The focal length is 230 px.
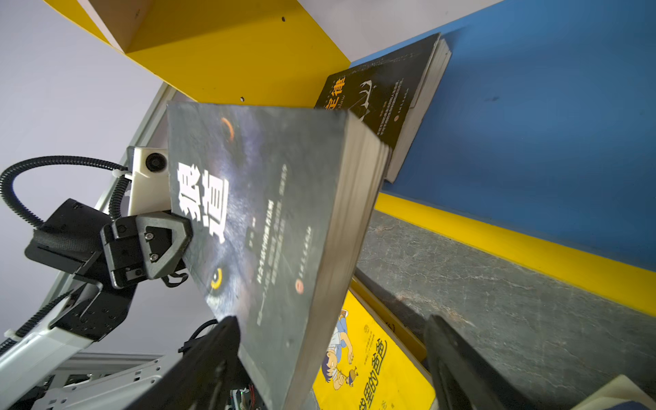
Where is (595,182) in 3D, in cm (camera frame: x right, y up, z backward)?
(14.6, 0.8, -12.7)

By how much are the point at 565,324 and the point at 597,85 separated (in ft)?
0.638

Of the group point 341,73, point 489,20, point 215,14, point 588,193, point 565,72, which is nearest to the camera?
point 588,193

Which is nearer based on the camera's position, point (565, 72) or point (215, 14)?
point (565, 72)

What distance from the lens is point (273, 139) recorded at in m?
0.122

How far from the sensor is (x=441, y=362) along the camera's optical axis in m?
0.082

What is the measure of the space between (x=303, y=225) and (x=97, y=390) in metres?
0.540

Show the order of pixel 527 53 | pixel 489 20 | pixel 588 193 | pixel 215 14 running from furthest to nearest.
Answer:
pixel 215 14
pixel 489 20
pixel 527 53
pixel 588 193

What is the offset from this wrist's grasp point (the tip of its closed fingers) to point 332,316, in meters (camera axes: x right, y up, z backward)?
(0.002, -0.011, -0.032)

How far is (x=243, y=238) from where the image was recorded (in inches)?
6.00

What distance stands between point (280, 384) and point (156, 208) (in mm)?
231

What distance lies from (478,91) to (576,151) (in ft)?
0.297

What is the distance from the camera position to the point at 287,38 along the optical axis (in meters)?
0.349

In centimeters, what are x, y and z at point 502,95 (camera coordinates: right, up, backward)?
(13.8, 7.7, -18.5)

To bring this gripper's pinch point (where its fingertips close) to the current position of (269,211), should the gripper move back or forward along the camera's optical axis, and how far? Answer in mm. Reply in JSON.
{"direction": "forward", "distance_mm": 36}

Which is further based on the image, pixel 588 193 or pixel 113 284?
pixel 113 284

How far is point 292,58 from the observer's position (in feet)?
1.175

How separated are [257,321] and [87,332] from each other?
1.051ft

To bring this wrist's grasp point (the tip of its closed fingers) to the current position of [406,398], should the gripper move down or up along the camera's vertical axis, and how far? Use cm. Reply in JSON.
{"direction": "down", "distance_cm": 13.9}

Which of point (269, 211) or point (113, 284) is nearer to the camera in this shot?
point (269, 211)

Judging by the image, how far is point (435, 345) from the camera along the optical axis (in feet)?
0.284

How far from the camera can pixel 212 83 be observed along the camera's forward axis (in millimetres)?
307

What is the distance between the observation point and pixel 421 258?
334mm

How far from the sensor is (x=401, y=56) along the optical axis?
0.258m

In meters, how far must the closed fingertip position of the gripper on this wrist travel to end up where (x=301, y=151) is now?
0.073

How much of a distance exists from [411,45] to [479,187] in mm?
170

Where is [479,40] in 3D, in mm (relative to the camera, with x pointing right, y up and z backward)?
(142, 141, -221)
